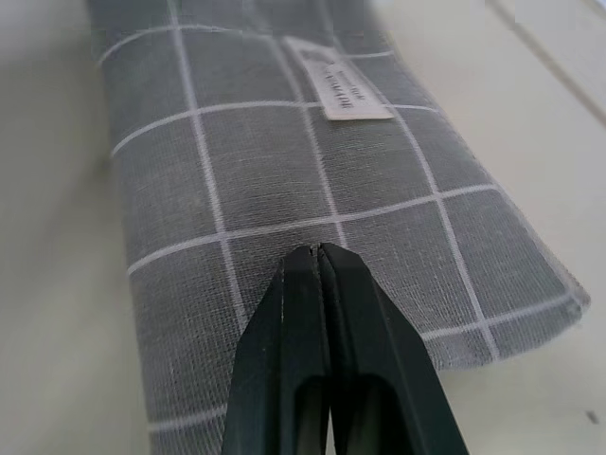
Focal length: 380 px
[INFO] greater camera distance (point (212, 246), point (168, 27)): Point (168, 27)
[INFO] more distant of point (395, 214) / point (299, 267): Point (395, 214)
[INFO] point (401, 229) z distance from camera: 0.111 m
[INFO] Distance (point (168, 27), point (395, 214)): 0.097 m
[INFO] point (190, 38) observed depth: 0.124 m
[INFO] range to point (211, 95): 0.115 m
